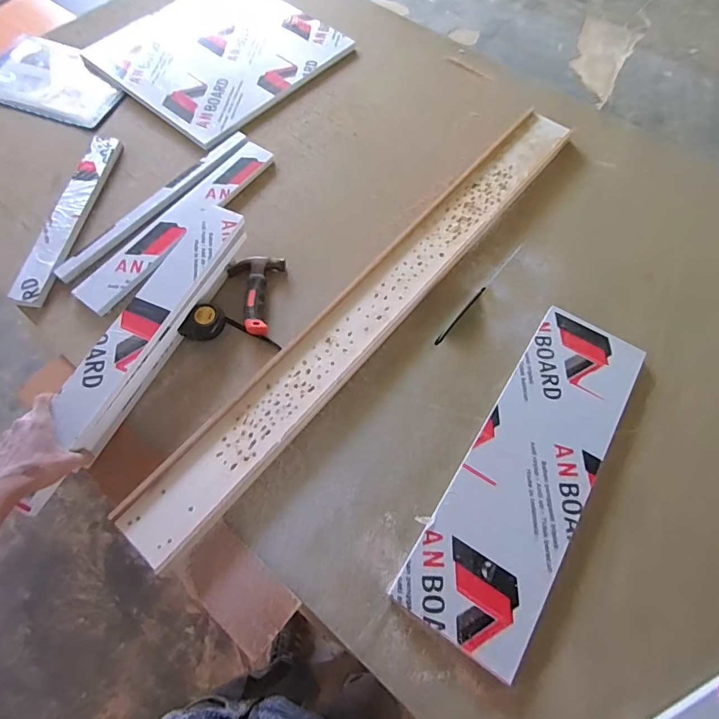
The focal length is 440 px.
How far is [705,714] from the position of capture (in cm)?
56.2

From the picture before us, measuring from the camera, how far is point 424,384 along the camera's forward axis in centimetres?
74.1

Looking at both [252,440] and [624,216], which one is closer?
[252,440]

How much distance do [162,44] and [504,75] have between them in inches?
32.46

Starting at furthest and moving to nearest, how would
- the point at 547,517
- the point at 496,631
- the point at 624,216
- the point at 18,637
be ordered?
the point at 18,637 → the point at 624,216 → the point at 547,517 → the point at 496,631

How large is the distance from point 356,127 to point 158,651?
144.8 cm

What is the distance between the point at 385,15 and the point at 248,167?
2.147 ft

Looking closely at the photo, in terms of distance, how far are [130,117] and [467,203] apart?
0.78 metres

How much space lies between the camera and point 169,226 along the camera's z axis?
82.1 cm

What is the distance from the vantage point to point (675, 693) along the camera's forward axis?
0.57 meters

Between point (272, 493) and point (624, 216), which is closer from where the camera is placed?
point (272, 493)

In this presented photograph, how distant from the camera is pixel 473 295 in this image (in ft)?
2.68

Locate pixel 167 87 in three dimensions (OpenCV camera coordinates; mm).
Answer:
(-439, -619, 958)

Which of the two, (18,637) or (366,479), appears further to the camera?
(18,637)

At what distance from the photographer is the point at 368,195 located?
90.6cm

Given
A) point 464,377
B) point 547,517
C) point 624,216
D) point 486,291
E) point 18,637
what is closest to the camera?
point 547,517

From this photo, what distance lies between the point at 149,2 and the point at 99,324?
939 mm

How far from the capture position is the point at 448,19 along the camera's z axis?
232.7 centimetres

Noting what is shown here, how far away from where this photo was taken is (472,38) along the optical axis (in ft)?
7.47

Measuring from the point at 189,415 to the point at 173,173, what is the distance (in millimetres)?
531

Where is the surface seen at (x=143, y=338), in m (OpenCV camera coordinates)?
(-0.336, -0.033, 0.663)

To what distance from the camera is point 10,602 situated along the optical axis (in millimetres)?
1217

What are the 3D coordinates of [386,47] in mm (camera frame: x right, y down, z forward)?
(67, -808, 1114)
